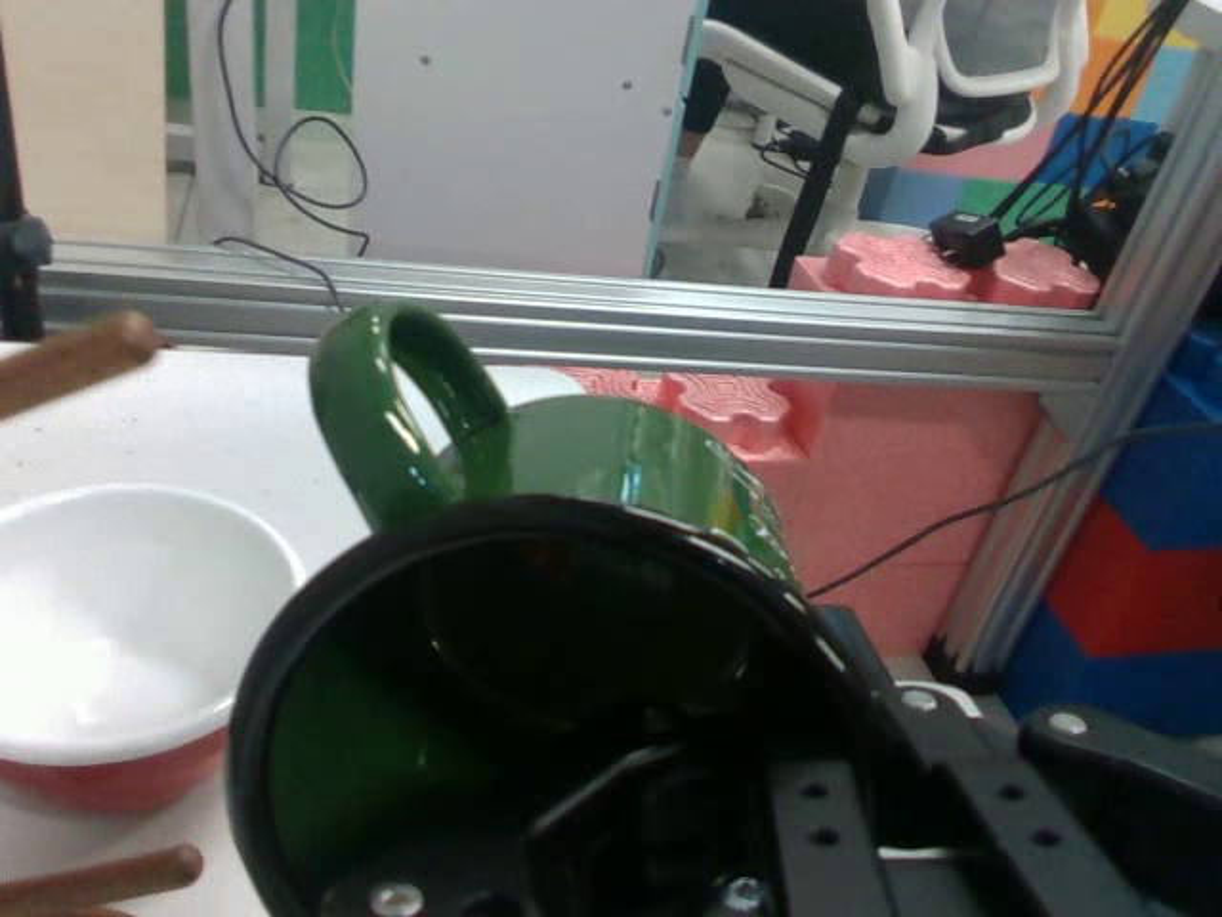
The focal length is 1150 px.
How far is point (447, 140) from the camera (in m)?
1.10
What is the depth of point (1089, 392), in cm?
115.8
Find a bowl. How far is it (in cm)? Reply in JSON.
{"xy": [142, 593], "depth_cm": 50.9}
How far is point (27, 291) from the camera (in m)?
0.78
